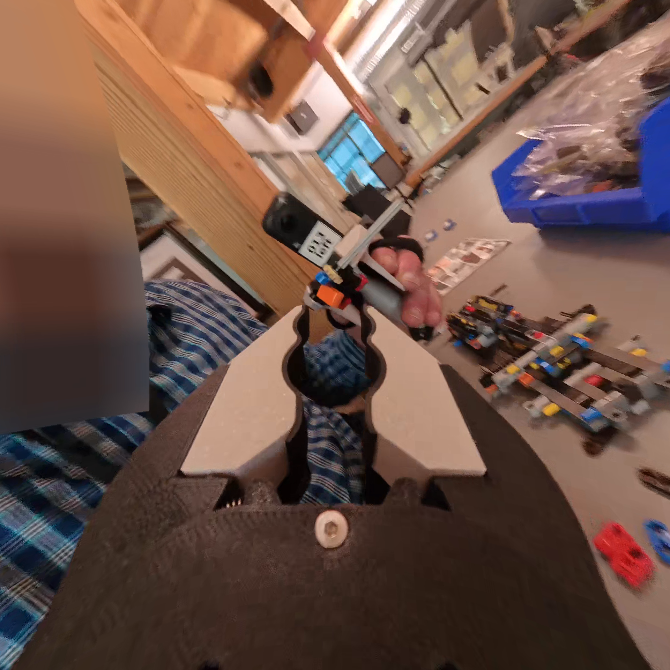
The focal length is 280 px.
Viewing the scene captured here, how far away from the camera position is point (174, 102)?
23.27 inches

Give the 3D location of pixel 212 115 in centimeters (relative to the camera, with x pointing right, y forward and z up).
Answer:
(-29.4, 67.3, 52.6)

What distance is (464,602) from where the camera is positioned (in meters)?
0.041

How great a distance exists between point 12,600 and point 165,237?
25.49 inches

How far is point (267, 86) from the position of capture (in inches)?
168.24

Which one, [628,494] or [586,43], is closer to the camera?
[628,494]

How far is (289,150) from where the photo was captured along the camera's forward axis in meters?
4.824

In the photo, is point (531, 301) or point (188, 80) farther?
point (188, 80)

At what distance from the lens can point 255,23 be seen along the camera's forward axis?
354.7 cm

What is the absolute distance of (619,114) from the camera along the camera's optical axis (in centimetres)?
25.2

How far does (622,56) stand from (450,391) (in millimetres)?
389

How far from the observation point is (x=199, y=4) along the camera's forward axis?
111.33 inches

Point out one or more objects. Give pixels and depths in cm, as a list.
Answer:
- blue bin (580,203): 27.3 cm
- table (489,272): 40.7 cm

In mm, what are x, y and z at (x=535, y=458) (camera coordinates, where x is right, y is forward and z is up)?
(47, 65, -29)

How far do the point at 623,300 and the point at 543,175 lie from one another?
0.688 ft

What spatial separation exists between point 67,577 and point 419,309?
213mm

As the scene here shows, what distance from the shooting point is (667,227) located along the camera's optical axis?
0.768ft
